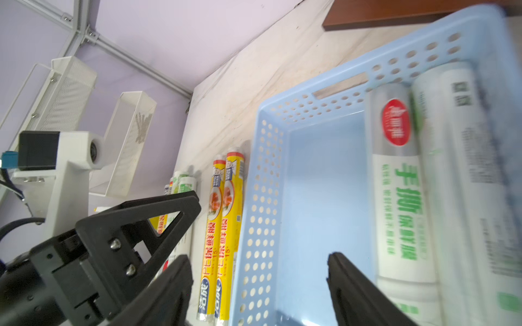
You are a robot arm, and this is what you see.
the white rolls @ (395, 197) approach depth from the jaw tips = 0.08 m.
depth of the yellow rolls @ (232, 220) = 0.36 m.
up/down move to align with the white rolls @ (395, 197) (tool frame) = Down: 0.02 m.
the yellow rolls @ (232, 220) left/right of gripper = Left.
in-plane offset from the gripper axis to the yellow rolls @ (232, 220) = Left: 0.05 m and down: 0.17 m.
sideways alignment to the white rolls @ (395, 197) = Right: 0.13 m.
